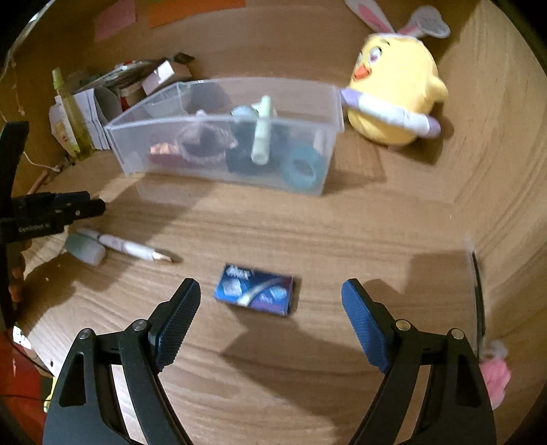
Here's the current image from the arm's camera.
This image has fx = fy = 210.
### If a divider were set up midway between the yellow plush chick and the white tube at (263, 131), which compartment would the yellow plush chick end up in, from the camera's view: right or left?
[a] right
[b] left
a

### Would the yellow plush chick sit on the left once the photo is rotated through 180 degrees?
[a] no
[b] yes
b

